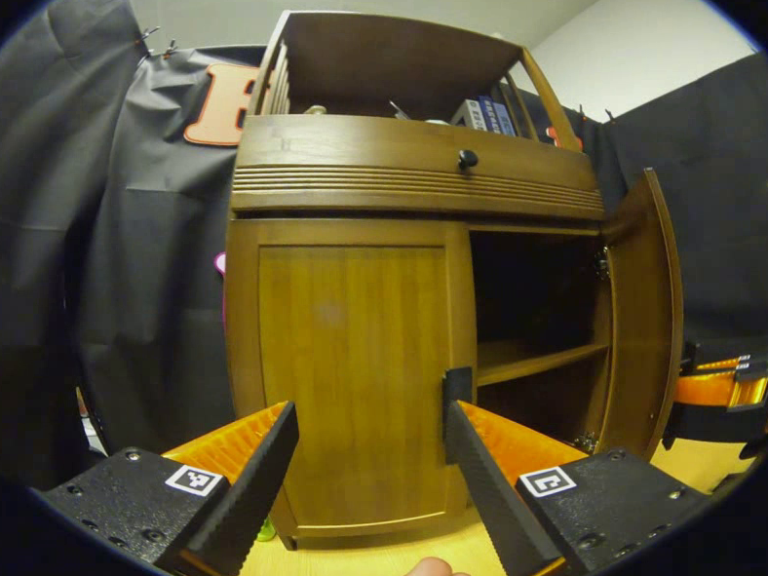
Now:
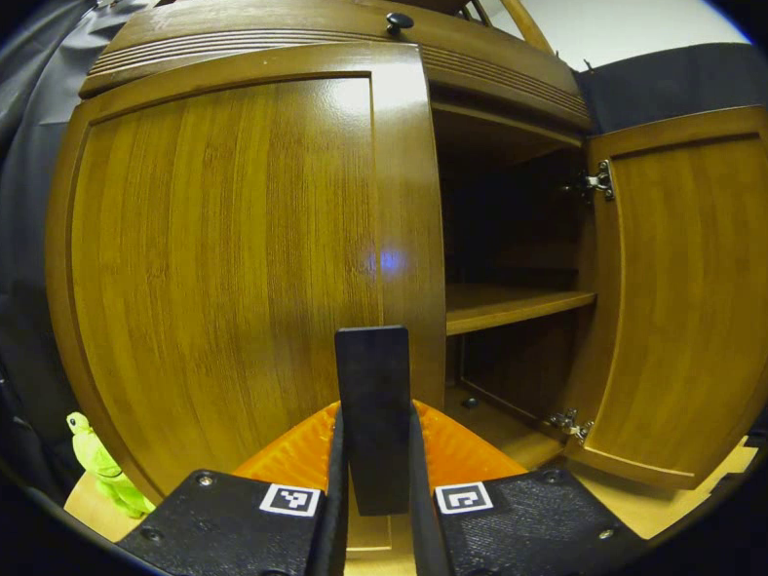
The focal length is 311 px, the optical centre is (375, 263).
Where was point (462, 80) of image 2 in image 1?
[510, 205]
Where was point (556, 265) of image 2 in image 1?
[579, 324]
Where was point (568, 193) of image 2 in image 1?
[585, 272]
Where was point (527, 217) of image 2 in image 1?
[556, 286]
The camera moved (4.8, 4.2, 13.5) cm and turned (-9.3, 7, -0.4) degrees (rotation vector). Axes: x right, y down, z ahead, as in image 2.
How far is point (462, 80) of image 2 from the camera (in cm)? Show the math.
Same point in image 1: (510, 205)
Lens distortion: too large to triangulate
Depth ≈ 21.7 cm
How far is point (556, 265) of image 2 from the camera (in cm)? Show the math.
Same point in image 1: (579, 324)
Lens distortion: too large to triangulate
Depth ≈ 37.2 cm
